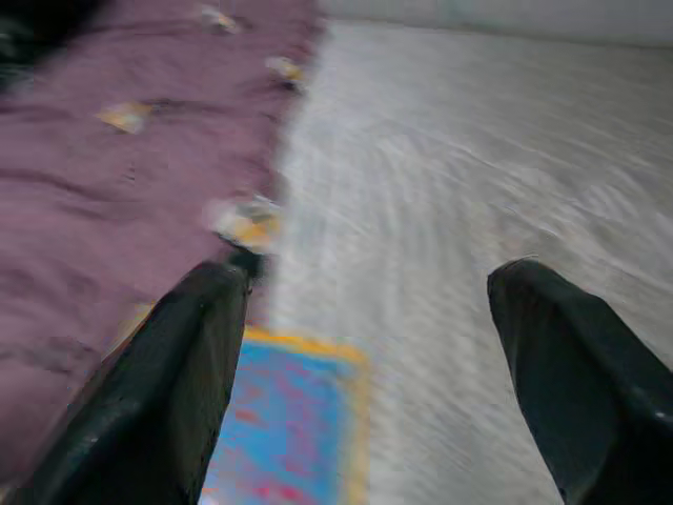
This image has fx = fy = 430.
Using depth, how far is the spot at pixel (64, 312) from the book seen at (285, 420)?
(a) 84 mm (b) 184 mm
(b) 184 mm
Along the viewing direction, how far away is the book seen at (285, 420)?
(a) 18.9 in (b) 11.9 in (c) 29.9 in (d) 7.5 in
(b) 11.9 in
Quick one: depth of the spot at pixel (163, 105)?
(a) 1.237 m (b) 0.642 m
(b) 0.642 m
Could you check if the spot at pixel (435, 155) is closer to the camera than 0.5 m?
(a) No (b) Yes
(a) No
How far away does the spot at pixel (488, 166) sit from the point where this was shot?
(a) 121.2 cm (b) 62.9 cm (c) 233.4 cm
(b) 62.9 cm
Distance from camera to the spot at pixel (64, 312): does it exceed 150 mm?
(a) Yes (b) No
(a) Yes
